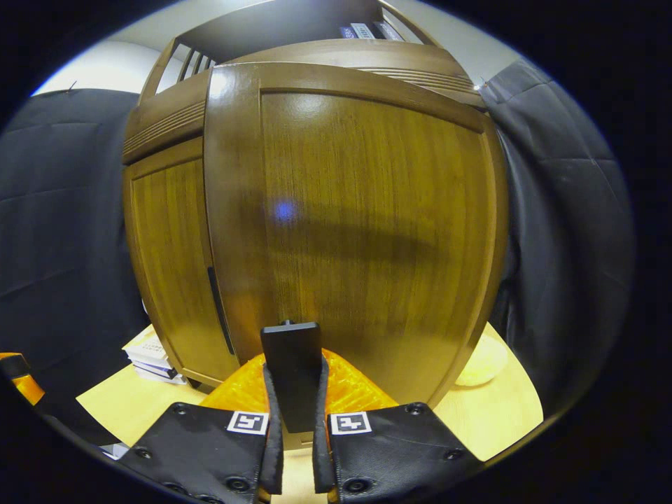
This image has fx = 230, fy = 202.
**Question:** camera to pixel x=458, y=330 distance pls
Use m.
**Answer:** I'd estimate 0.234 m.

**Question:** Is the distance from the camera to pixel x=255, y=389 smaller than the distance from the camera to pixel x=165, y=118?
**Answer:** Yes.

**Question:** Depth reading at pixel x=143, y=257, in m?
**Answer:** Close to 0.277 m.

**Question:** Need to know if pixel x=173, y=274 is further from the camera than pixel x=481, y=292.
**Answer:** Yes.

**Question:** From this vantage point, how far off is pixel x=460, y=351, in m?
**Answer:** Looks like 0.242 m.

